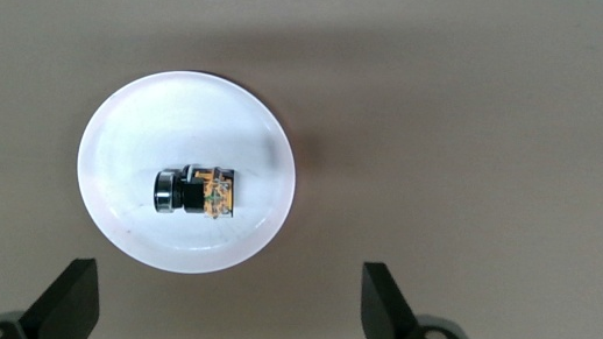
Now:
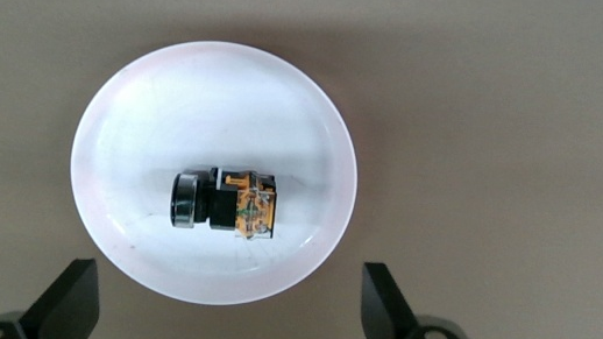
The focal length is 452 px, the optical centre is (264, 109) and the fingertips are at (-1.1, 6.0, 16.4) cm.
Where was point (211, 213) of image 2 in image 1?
[185, 200]
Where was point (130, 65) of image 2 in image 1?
[118, 92]
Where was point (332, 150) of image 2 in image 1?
[276, 149]
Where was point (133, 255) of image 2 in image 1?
[129, 238]
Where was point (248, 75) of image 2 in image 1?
[210, 95]
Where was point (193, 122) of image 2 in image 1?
[169, 132]
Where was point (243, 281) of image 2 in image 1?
[215, 254]
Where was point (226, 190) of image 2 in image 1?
[195, 182]
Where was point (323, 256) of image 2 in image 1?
[273, 232]
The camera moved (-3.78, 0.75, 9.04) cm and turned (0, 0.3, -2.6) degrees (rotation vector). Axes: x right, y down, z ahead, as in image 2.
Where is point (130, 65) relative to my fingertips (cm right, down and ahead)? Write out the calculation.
In image 1: (118, 92)
Lens distortion: small
Corrected for the turn = (118, 92) rotated by (0, -0.3, 2.6) degrees = (116, 85)
Disparity in y = 85 − 65 = 20 px
Pixels from centre = 85 − 109 = -24 px
Depth = (focal length × move down − pixels from centre × move ahead) / disparity = (452 × 0.75 − (-24) × 9.04) / 20 = (339 − (-216.96)) / 20 = 555.96 / 20 = 27.8 cm
Right of the camera = (x − centre x) × depth / focal length = (130 − 264) × 27.8 / 452 = -8.2 cm
Down from the camera = (y − centre y) × depth / focal length = (65 − 109) × 27.8 / 452 = -2.7 cm
Offset = (right, down, depth) − fingertips = (-8.2, -2.7, 27.8) − (-1.1, 6.0, 16.4) = (-7.1, -8.7, 11.4) cm
Between the fingers? no
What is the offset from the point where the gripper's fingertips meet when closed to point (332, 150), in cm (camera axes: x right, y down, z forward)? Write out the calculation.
In image 1: (276, 149)
Lens distortion: small
Corrected for the turn = (276, 149) rotated by (0, -0.3, 2.6) degrees = (272, 149)
Disparity in x = 272 − 332 = -60 px
Pixels from centre = 272 − 264 = 8 px
Depth = (focal length × move right − pixels from centre × move ahead) / disparity = (452 × (-3.78) − 8 × 9.04) / (-60) = (-1708.56 − 72.32) / (-60) = -1780.88 / (-60) = 29.7 cm
Right of the camera = (x − centre x) × depth / focal length = (332 − 264) × 29.7 / 452 = 4.5 cm
Down from the camera = (y − centre y) × depth / focal length = (150 − 109) × 29.7 / 452 = 2.7 cm
Offset = (right, down, depth) − fingertips = (4.5, 2.7, 29.7) − (-1.1, 6.0, 16.4) = (5.6, -3.3, 13.3) cm
Between the fingers? no
